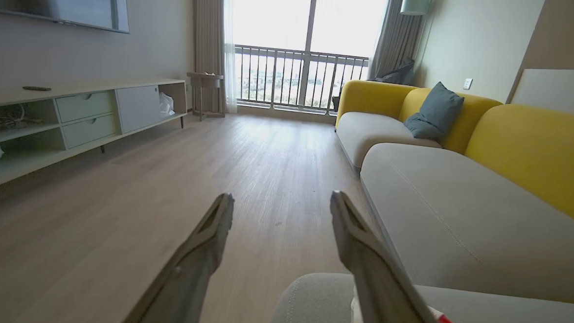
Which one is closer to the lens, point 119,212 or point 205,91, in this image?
Point 119,212.

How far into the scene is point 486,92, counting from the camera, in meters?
1.67 metres.

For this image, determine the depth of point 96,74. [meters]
1.74 metres.

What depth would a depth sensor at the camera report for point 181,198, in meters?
1.29 metres.

